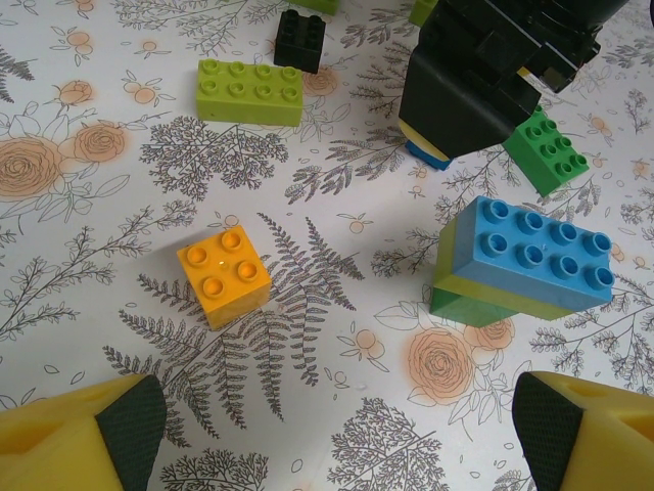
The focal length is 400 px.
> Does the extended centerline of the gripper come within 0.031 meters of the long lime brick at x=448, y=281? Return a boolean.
false
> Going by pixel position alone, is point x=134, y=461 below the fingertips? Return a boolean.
true
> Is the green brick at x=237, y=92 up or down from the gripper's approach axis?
up
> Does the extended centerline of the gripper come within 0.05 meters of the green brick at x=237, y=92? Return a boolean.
false
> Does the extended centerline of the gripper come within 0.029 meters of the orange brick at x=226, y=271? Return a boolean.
false
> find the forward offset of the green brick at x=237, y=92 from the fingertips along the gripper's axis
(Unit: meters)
0.183 meters
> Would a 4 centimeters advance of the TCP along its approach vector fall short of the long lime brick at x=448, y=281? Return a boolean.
true
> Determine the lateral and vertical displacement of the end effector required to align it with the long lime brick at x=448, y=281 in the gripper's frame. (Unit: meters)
right: 0.051 meters; down: 0.022 meters
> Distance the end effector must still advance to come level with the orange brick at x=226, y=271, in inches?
3.3 inches
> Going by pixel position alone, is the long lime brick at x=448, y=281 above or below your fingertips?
above
